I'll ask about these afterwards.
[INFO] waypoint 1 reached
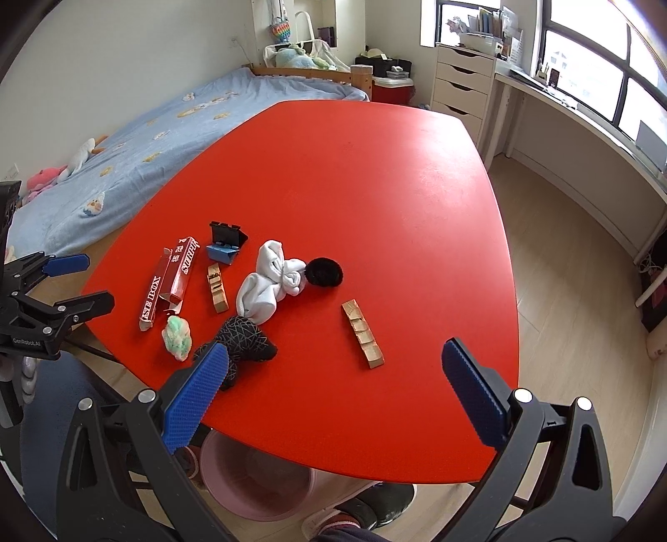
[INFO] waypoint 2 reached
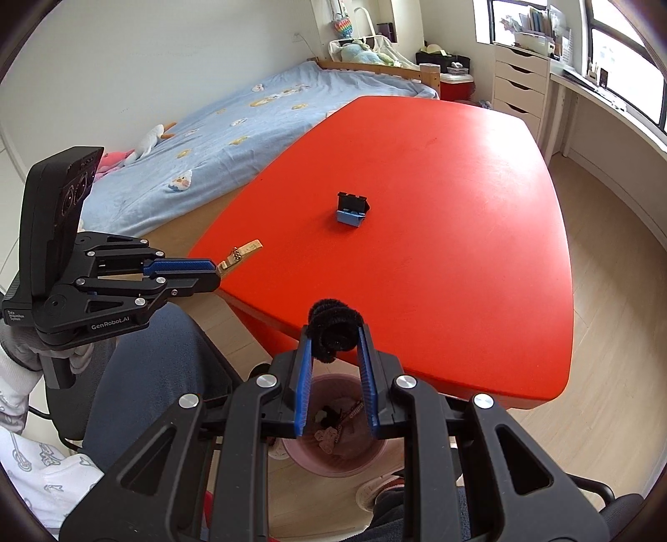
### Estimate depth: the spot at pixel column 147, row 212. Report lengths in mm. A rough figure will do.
Approximately 610 mm.

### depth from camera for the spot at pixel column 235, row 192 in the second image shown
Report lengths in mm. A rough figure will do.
Approximately 717 mm.

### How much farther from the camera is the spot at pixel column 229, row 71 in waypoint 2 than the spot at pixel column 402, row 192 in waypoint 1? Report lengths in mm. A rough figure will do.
912 mm.

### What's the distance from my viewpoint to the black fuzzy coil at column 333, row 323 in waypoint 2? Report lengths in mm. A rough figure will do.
Approximately 114 mm.

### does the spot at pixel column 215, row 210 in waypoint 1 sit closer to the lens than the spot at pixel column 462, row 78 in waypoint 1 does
Yes.

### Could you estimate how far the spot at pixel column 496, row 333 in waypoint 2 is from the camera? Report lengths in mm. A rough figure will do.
Approximately 204 mm.

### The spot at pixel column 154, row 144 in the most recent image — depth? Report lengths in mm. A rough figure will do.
Approximately 1158 mm.

